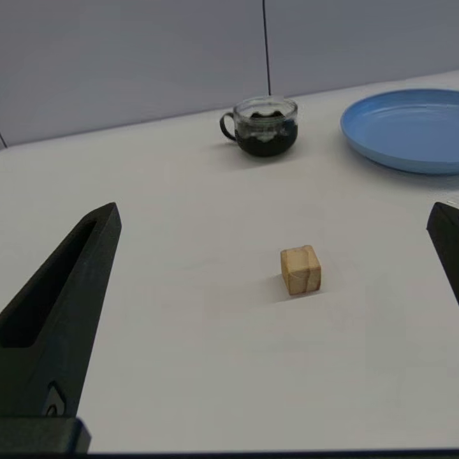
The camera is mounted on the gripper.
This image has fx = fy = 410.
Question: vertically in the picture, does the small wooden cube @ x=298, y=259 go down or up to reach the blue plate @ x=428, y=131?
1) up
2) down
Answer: 1

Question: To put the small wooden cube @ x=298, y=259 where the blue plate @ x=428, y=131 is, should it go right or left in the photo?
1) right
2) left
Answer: 1

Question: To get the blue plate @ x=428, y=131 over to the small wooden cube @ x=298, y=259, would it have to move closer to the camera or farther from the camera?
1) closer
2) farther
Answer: 1

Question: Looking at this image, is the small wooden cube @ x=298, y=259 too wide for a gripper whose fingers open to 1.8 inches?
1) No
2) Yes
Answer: 1

